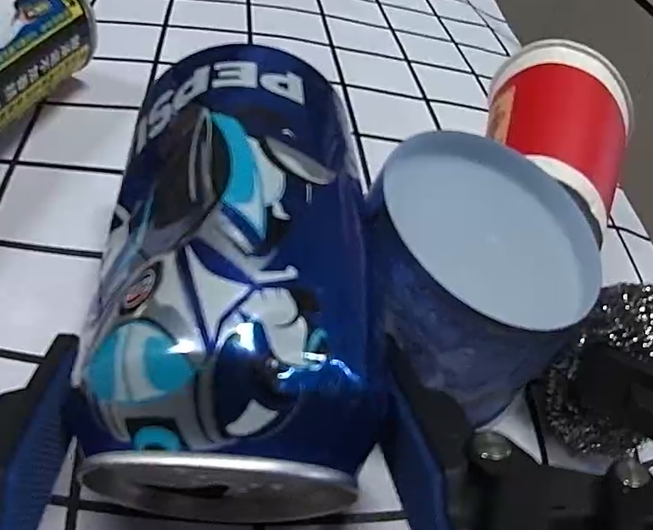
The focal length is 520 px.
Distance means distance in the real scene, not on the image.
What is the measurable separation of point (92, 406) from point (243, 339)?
2.8cm

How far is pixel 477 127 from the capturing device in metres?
0.25

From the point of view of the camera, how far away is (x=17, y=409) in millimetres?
77

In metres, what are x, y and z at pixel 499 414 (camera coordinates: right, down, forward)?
(0.055, 0.047, 0.151)

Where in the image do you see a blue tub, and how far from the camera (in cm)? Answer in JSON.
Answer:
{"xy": [482, 269], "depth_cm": 12.0}

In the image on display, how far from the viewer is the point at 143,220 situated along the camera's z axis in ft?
0.31

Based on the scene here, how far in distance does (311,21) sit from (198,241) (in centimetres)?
24.0

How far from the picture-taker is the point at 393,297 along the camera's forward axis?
4.86 inches

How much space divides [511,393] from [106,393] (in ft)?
0.36

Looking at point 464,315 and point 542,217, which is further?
point 542,217

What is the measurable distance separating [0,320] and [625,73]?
162.6 cm

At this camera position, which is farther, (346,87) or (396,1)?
(396,1)

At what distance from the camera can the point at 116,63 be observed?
0.21m

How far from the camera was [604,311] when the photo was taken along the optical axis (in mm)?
137

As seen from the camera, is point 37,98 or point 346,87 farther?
point 346,87

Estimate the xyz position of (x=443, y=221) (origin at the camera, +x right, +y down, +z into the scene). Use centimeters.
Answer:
(2.9, -1.0, 12.6)

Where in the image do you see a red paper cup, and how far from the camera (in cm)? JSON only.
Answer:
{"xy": [566, 119], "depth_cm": 17.0}

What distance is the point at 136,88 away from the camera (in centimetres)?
20.6

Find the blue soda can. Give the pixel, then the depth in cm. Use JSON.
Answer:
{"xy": [227, 286], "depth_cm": 8.3}

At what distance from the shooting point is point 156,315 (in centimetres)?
8.0
